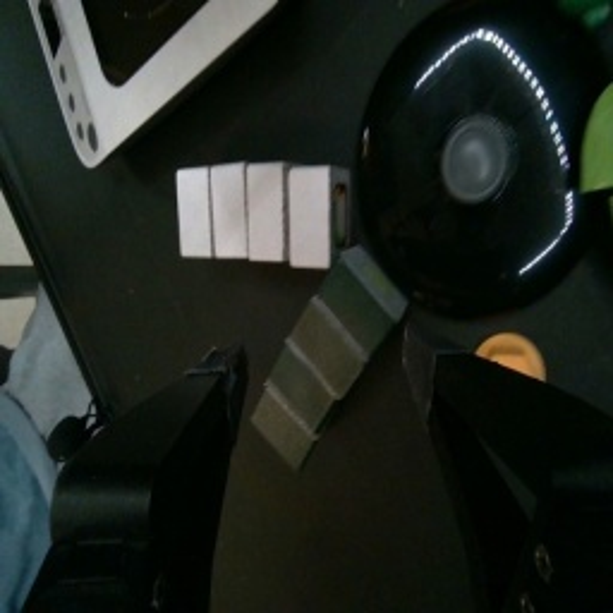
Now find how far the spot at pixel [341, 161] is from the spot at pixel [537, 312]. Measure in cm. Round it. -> about 11 cm
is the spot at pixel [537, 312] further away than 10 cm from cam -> yes
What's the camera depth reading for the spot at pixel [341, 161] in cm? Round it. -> about 20 cm
